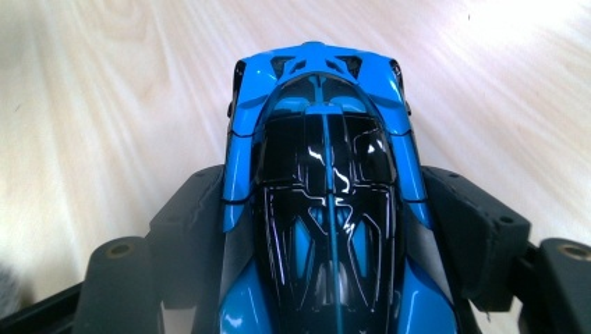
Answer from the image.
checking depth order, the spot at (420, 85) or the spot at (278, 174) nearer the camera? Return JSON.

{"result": "spot at (278, 174)"}

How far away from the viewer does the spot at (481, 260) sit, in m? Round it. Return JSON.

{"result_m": 0.07}

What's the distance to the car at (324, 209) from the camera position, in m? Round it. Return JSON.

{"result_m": 0.07}

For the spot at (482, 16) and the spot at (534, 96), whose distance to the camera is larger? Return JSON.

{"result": "spot at (482, 16)"}

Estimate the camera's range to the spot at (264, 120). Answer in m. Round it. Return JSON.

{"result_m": 0.09}

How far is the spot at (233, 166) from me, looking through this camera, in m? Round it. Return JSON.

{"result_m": 0.09}

